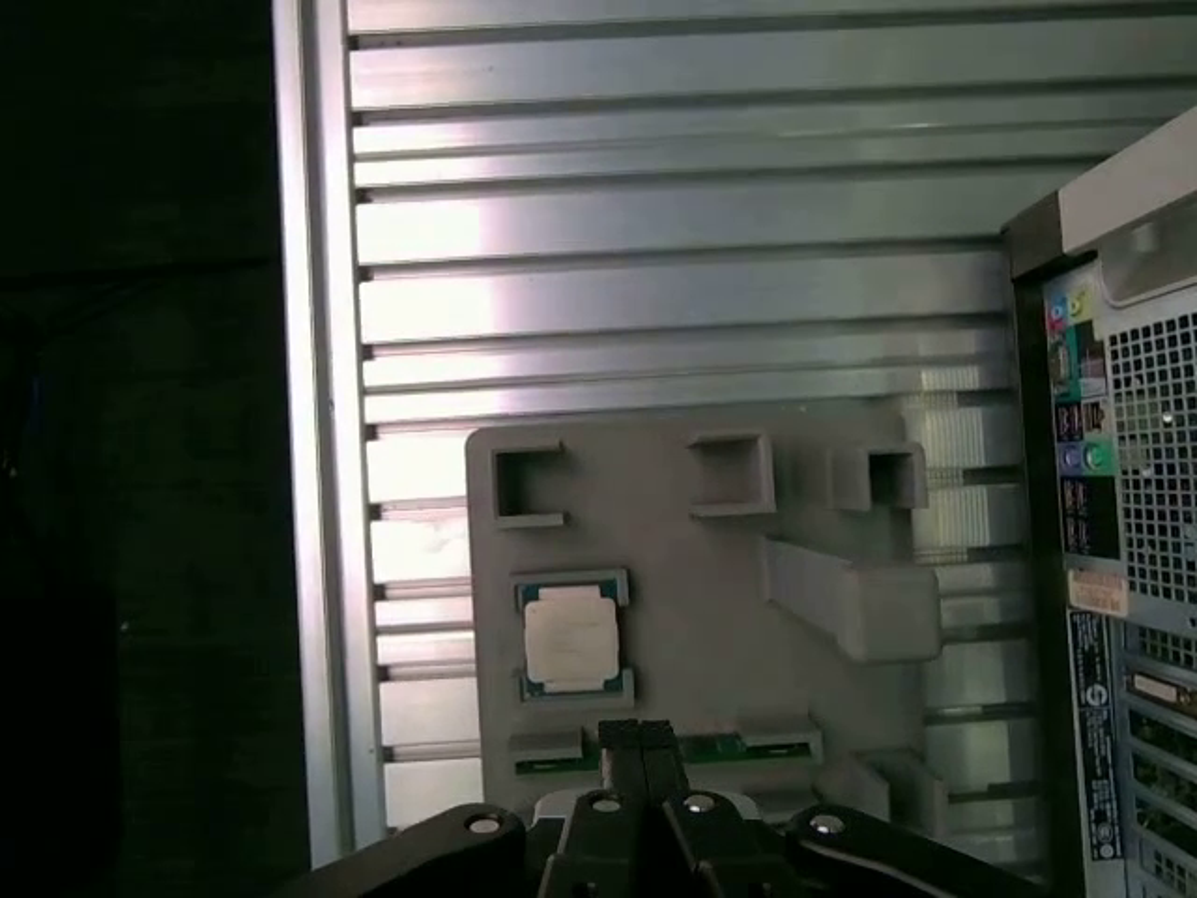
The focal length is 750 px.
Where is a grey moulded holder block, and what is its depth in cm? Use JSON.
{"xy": [879, 608], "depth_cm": 22.5}
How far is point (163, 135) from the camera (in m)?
1.21
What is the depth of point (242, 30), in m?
1.22
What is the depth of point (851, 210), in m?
0.38
